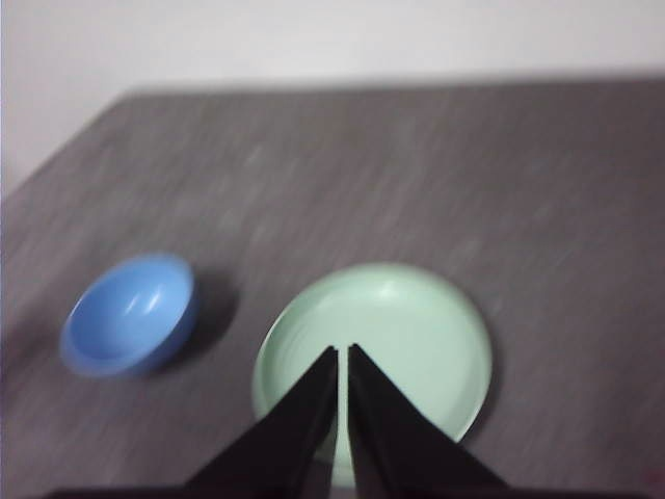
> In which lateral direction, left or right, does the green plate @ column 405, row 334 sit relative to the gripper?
right
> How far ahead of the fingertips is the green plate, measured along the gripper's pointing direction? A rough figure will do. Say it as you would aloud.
twenty-seven centimetres
